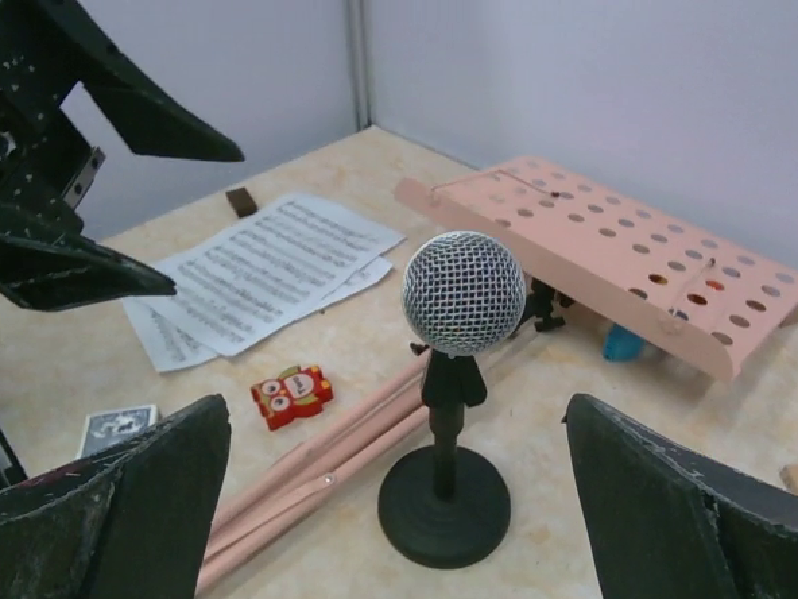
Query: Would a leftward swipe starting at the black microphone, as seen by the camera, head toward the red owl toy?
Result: yes
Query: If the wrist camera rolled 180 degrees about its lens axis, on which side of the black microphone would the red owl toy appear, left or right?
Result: right
